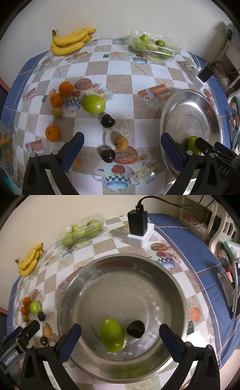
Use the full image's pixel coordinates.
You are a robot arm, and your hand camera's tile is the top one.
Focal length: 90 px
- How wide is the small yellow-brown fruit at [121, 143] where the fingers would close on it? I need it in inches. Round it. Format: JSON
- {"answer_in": 1}
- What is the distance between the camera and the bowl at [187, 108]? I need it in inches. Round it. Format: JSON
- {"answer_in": 8}
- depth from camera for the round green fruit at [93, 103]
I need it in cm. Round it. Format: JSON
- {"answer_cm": 17}
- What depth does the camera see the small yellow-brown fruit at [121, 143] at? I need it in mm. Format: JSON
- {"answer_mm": 154}
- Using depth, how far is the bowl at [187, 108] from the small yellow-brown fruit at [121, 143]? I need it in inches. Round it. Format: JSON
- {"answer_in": 8}
